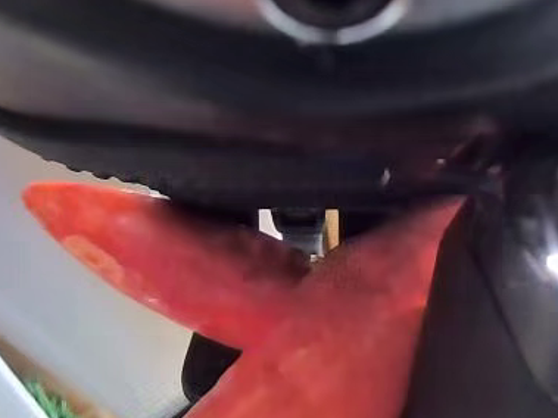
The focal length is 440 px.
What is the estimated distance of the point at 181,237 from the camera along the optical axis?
9.4 cm

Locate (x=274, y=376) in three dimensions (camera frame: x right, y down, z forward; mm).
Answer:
(-1, 28, 71)

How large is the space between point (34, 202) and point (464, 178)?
87 millimetres

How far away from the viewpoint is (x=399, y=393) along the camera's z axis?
0.068 m

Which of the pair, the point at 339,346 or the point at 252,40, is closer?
the point at 252,40

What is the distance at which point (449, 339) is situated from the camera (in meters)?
0.055

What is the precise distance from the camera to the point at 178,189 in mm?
80

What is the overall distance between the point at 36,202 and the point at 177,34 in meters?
0.069

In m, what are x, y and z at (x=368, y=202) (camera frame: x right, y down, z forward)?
(0.015, -0.001, 0.072)

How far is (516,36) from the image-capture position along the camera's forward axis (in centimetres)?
4.3

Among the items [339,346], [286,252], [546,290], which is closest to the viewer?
[546,290]

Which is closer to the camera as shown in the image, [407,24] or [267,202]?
[407,24]

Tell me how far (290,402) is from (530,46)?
0.059 meters

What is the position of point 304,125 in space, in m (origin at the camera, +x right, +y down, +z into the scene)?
(0.003, -0.009, 0.051)

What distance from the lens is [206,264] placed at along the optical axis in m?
0.091

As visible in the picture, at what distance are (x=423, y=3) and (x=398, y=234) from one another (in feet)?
0.128

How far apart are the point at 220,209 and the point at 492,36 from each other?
0.222 feet

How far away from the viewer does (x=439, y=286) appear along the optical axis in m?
0.059

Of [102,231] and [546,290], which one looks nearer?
[546,290]

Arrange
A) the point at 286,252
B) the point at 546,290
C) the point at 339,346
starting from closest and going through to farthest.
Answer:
1. the point at 546,290
2. the point at 339,346
3. the point at 286,252

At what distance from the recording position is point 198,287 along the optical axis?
0.293 ft

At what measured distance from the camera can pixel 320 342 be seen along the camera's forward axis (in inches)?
2.75
